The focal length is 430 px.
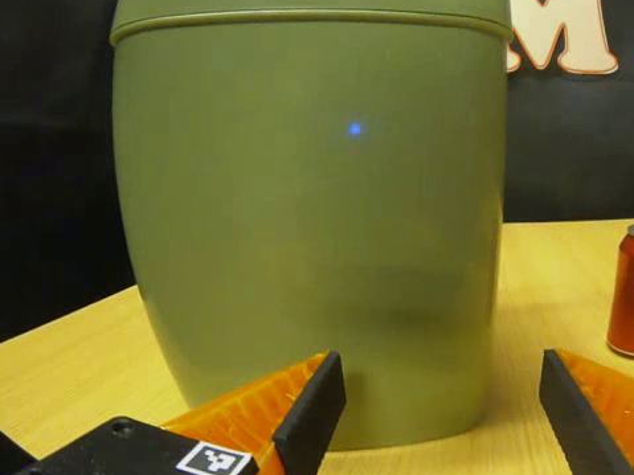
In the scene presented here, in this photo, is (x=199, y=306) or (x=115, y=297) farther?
(x=115, y=297)

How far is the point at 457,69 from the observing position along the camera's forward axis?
14.5cm

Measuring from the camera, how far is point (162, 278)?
18.6 cm

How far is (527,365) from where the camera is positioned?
27.2cm

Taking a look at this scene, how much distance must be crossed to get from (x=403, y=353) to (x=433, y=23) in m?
0.165

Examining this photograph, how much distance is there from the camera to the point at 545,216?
743mm

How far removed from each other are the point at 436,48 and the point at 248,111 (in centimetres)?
7.9

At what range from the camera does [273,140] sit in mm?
156

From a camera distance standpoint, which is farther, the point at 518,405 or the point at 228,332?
the point at 518,405

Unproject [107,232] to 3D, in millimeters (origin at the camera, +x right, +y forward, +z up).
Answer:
(-398, 716, -7)

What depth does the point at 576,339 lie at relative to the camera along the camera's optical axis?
0.291m

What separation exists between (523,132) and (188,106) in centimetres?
73.5

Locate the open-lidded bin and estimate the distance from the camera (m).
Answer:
(313,179), 0.160 m

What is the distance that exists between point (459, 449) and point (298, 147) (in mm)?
199

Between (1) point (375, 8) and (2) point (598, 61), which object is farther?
(2) point (598, 61)

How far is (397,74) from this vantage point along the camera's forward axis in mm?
145

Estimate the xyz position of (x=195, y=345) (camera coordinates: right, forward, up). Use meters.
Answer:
(-0.063, 0.196, -0.061)

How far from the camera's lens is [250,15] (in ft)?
0.463
